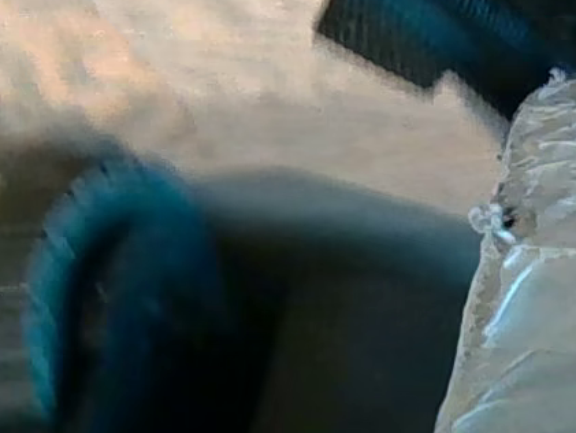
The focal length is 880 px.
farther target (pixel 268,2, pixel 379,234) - Pixel 379,234
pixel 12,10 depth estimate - 36 centimetres
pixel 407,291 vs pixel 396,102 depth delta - 9 centimetres
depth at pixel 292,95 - 38 centimetres
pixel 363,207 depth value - 44 centimetres
